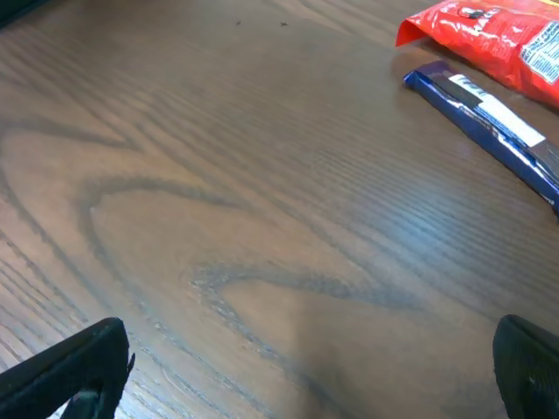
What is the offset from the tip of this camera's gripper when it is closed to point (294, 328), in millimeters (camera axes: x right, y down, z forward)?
(1, 24, 91)

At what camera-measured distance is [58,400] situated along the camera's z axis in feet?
0.240

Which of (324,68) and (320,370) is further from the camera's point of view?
(324,68)

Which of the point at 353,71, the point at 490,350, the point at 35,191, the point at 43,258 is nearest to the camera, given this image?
the point at 490,350

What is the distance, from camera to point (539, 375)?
7.4 centimetres

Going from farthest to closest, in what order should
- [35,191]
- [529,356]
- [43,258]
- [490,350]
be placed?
[35,191], [43,258], [490,350], [529,356]

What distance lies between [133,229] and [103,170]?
5.1 centimetres

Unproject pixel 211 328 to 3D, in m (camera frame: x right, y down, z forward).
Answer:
(-0.033, 0.059, 0.189)

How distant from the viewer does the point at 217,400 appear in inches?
6.78

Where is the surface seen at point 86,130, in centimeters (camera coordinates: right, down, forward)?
(-13.0, -5.3, 26.3)

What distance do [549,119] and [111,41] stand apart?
1.104ft

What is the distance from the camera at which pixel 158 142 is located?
0.834 feet

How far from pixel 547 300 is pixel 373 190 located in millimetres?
108

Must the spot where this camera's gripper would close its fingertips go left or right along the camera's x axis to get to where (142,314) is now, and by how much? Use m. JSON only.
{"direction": "left", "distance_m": 0.075}

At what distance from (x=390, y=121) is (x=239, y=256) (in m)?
0.137

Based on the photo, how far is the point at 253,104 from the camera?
0.267 meters

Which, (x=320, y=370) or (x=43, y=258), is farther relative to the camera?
(x=43, y=258)

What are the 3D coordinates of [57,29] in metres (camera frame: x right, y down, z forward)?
(-0.184, -0.150, 0.325)

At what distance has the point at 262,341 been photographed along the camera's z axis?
184 mm

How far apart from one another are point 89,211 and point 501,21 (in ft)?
0.951

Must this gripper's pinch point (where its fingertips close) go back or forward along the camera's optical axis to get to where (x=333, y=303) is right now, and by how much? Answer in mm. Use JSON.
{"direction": "forward", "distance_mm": 97}

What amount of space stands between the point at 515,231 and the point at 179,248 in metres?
0.189

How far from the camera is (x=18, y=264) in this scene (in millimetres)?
214

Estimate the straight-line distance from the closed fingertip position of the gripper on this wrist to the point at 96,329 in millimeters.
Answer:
48

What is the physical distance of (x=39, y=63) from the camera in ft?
0.995

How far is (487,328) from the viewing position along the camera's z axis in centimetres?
17.9

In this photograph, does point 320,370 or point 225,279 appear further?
point 225,279
